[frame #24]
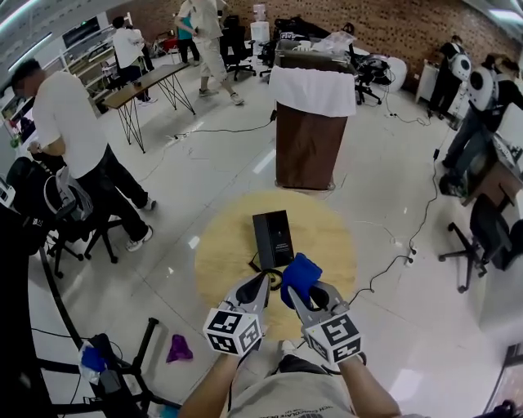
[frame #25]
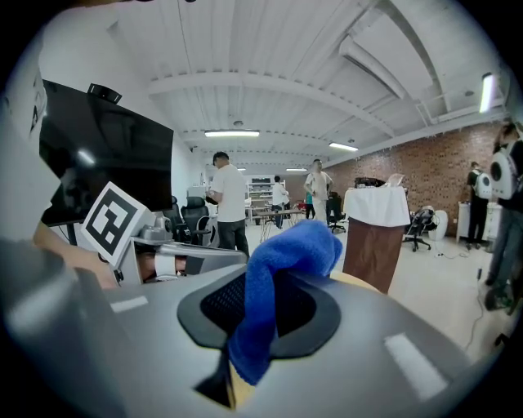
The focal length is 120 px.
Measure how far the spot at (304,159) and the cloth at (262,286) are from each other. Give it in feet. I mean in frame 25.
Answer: 19.2
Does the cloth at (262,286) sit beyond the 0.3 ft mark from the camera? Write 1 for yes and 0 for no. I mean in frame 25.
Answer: 0
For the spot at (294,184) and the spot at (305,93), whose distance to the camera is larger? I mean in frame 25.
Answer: spot at (294,184)
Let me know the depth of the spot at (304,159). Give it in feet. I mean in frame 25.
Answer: 17.0
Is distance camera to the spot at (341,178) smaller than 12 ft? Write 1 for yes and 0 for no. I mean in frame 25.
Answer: 0
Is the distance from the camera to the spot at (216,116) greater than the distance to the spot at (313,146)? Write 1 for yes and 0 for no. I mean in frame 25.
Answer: 0
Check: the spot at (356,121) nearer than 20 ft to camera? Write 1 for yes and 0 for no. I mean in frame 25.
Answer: 1
